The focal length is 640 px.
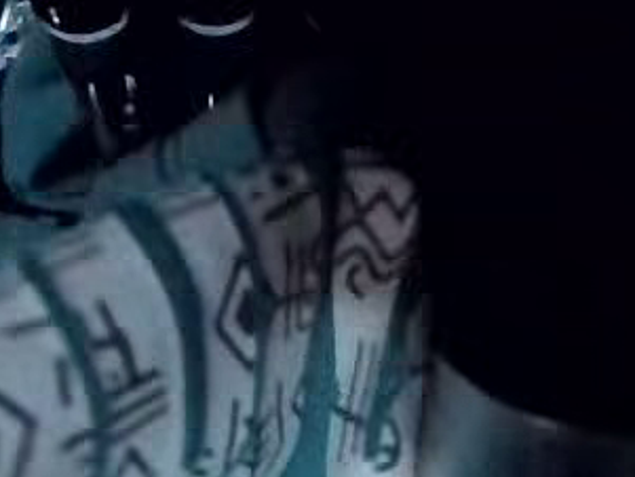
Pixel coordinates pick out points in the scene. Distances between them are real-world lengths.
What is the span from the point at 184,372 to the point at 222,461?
0.01 metres

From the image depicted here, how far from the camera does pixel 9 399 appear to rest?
6.0 cm

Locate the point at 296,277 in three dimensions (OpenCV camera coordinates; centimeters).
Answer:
(-0.3, 0.5, 7.9)

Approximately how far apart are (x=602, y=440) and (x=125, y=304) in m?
0.06

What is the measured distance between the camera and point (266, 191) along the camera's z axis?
76 mm

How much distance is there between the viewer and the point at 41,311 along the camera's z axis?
0.06m

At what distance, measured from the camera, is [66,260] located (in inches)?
2.56

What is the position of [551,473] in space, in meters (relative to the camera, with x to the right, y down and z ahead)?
(0.030, 0.030, 0.083)

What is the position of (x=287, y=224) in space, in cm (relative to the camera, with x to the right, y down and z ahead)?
(-0.4, -0.2, 7.8)

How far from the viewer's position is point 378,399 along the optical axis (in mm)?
84

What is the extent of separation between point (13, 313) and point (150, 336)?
1.4cm

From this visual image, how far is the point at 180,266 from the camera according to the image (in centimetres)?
7.0

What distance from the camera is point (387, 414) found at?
0.08m

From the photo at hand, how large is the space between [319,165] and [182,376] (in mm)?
30

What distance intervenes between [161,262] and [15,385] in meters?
0.02

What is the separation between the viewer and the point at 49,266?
0.06 m

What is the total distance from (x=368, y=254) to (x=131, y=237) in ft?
0.10

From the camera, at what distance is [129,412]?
6.8cm
